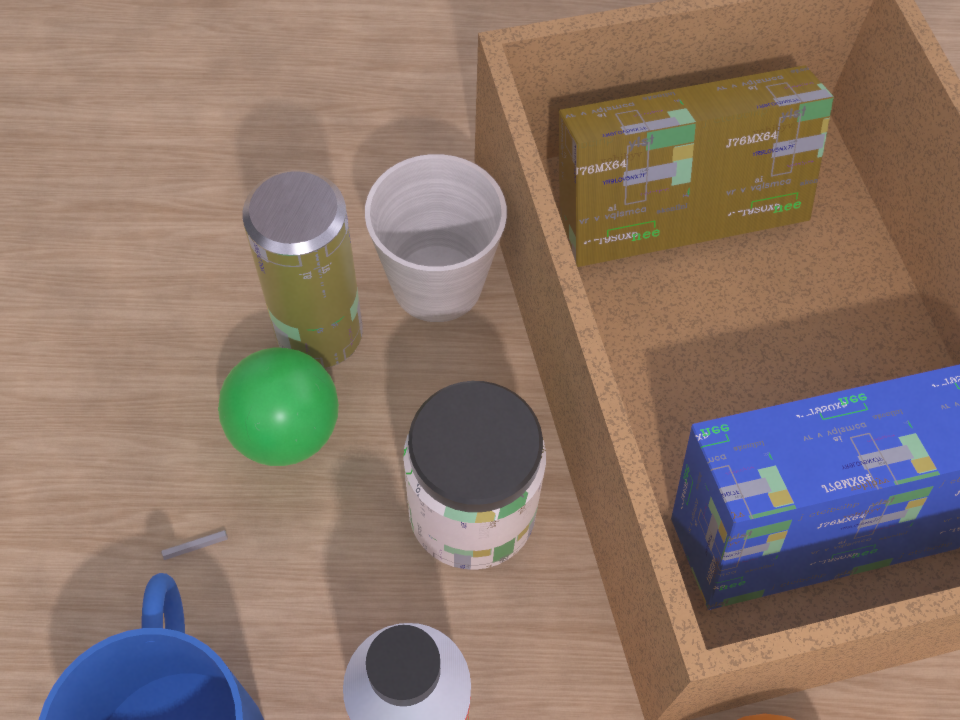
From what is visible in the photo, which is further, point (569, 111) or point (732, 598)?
point (569, 111)

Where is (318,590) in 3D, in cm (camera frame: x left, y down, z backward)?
(8.9, 12.7, -62.5)

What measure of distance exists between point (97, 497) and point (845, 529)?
0.409 meters

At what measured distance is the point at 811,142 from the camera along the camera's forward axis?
27.00 inches

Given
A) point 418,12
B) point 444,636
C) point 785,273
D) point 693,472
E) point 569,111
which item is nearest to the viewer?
point 444,636

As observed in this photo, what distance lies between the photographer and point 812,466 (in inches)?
21.86

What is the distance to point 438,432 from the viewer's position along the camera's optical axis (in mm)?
560

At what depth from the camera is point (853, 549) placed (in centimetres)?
59.6

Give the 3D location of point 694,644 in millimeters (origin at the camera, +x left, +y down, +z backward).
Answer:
(-94, 124, -496)

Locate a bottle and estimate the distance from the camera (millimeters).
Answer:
(407,676), 453 millimeters

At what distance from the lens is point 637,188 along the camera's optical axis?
0.678 meters

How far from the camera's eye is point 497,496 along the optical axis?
21.46 inches

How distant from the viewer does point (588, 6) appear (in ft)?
2.728

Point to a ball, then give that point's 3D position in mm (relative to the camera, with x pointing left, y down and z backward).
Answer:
(278, 406), at (108, 25, -607)

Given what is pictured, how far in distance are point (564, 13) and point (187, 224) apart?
31.4 centimetres

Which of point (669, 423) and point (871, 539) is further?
point (669, 423)

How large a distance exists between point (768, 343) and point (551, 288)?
0.172 meters

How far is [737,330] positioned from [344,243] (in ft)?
0.849

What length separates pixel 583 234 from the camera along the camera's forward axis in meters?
0.692
